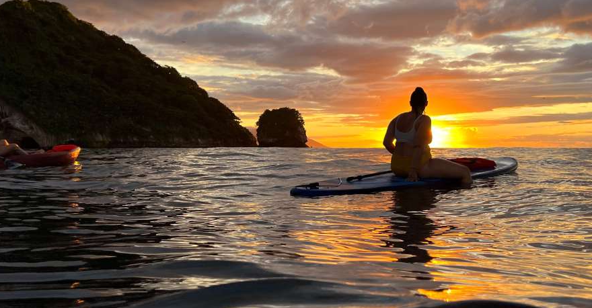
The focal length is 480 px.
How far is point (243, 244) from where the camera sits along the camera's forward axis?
424 centimetres

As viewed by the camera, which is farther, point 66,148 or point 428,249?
point 66,148

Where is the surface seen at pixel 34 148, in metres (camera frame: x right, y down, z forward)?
(-35.37, -0.76, 62.81)

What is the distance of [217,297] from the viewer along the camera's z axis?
251 cm

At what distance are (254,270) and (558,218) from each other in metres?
4.56

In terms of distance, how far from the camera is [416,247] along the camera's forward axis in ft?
13.9

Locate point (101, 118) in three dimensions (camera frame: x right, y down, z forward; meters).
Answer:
(-30.43, -5.61, 72.87)

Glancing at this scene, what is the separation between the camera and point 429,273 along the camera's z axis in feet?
10.5

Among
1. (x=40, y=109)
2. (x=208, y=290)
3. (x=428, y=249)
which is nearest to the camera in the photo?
(x=208, y=290)

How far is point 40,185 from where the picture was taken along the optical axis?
32.0ft

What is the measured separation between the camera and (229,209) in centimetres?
683

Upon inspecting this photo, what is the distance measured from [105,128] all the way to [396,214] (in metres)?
72.2

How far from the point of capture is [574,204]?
7.30 metres

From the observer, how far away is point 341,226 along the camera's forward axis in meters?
5.49

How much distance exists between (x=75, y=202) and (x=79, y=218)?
70.2 inches

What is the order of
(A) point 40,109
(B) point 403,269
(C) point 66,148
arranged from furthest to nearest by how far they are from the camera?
(A) point 40,109
(C) point 66,148
(B) point 403,269

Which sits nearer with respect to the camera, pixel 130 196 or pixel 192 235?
pixel 192 235

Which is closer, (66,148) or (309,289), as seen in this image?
(309,289)

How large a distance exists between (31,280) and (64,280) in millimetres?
205

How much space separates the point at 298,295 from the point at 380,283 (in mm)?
576

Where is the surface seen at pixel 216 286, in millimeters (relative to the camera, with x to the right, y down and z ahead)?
(-450, 752, 2700)

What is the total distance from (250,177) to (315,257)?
909 centimetres

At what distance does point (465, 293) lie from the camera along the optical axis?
262 cm
